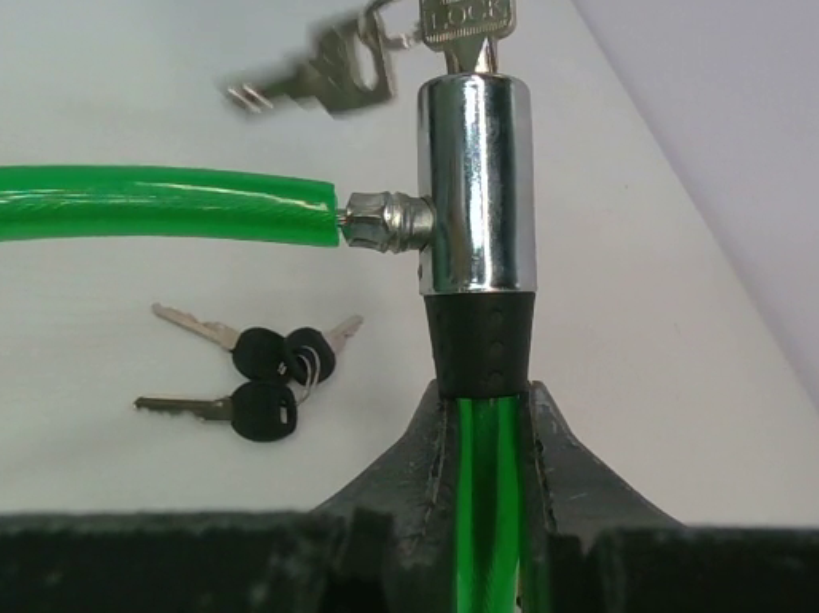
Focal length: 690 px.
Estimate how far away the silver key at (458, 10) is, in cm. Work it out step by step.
Actual size: about 1.7 cm
Edge pixels: (420, 12), (513, 9)
Apparent size = sqrt((513 - 420)^2 + (12 - 9)^2) = 93 px
Distance = focal length * actual size / apparent size = 690 * 1.7 / 93 = 12.6 cm
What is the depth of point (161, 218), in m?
0.11
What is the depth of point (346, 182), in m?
0.35
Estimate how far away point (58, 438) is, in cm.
20.0
